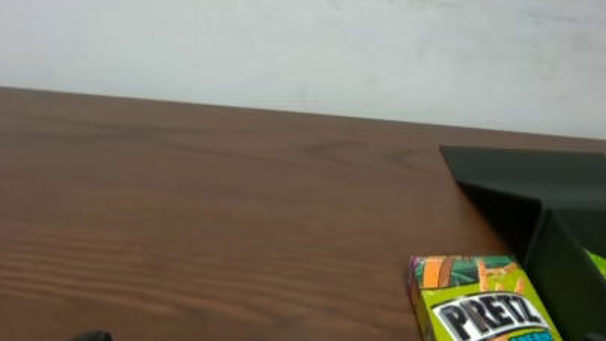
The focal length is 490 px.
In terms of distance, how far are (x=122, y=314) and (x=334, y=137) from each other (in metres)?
0.32

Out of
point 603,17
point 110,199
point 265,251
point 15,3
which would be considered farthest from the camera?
point 15,3

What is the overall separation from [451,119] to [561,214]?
31.8 centimetres

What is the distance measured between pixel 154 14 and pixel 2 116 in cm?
21.1

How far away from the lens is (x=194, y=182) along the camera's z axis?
1.559 ft

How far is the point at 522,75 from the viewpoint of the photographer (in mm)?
579

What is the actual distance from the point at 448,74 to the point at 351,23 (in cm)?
13.4

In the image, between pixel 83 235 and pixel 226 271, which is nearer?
pixel 226 271

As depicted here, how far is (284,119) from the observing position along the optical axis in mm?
610

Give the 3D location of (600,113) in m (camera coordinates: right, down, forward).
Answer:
(0.373, -0.072, 0.585)

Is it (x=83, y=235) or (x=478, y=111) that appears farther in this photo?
(x=478, y=111)

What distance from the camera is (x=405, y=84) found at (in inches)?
23.80

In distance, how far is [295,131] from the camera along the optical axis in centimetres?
58.1

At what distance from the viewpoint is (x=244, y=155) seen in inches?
20.64

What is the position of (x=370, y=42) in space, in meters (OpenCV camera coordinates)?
(0.082, -0.153, 0.587)

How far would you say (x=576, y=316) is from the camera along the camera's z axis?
278 millimetres

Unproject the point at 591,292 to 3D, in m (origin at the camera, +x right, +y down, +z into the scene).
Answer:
(0.167, 0.070, 0.267)

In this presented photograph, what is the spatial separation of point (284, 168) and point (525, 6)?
1.088 ft

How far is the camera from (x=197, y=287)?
1.150 feet

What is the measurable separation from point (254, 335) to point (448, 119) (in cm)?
41.2

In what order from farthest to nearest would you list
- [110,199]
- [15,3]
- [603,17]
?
[15,3], [603,17], [110,199]

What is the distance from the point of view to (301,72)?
616 mm

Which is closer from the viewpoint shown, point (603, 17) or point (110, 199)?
point (110, 199)
